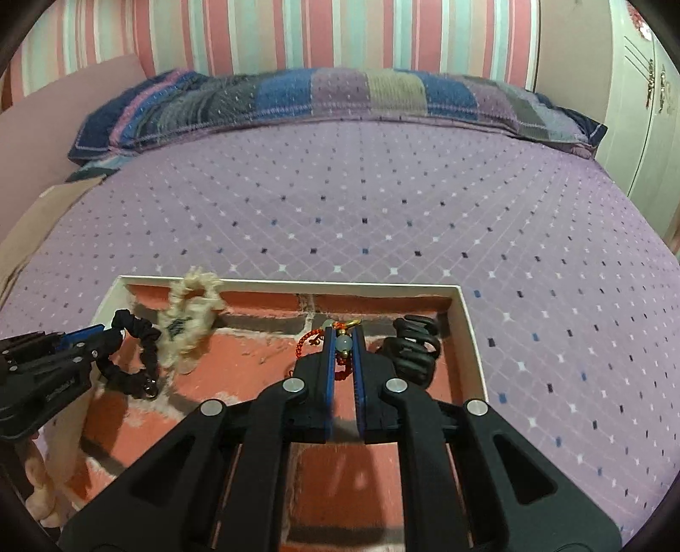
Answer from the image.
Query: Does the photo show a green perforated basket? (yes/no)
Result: no
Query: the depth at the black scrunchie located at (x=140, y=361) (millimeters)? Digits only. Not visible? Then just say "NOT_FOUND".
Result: 178
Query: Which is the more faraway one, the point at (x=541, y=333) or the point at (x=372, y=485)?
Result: point at (x=541, y=333)
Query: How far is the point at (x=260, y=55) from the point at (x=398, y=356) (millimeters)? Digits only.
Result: 1479
